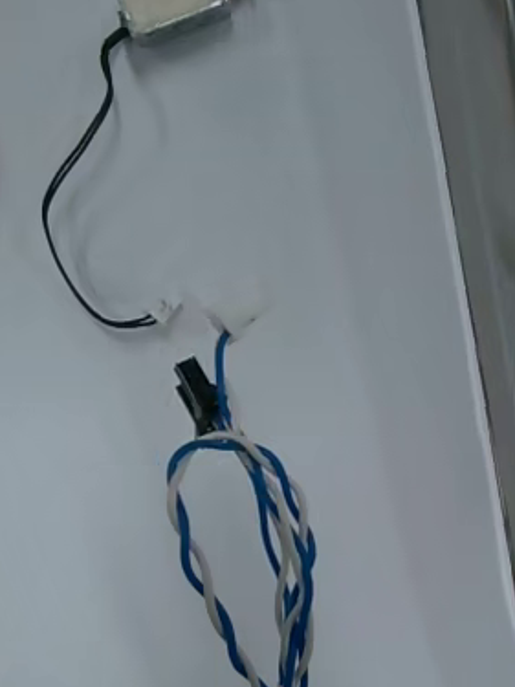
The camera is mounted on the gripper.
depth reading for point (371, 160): 15.9 cm
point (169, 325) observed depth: 16.6 cm
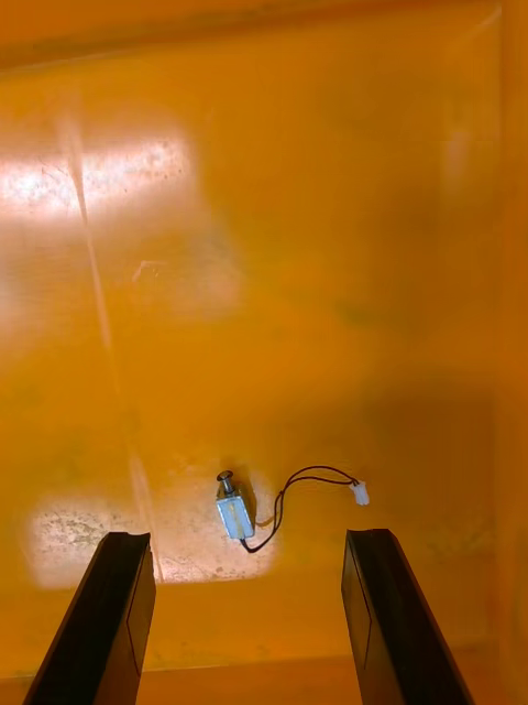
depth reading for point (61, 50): 14.5 cm
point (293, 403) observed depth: 17.5 cm
